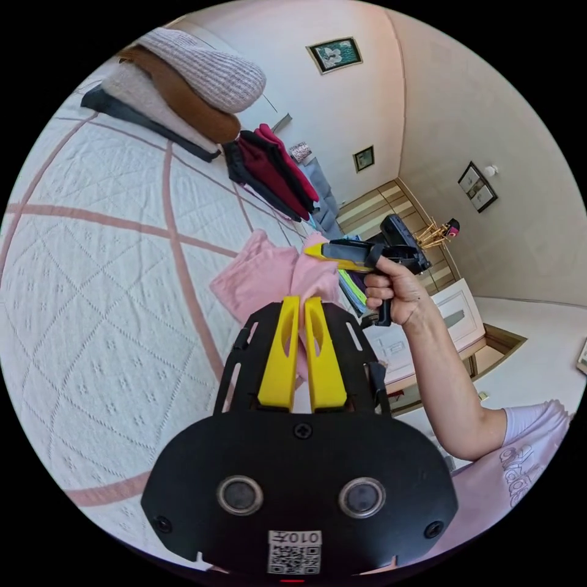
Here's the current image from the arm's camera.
- lens-to-point (243, 223) distance: 32 centimetres
- camera-to-point (354, 228) distance: 411 centimetres
- farther of point (399, 378) and point (227, 247): point (399, 378)
- point (424, 192) z-depth: 276 centimetres
- point (341, 199) camera range: 372 centimetres
- Euclidean distance point (193, 343) to point (354, 228): 471 centimetres
- point (193, 343) z distance from camera: 13 centimetres
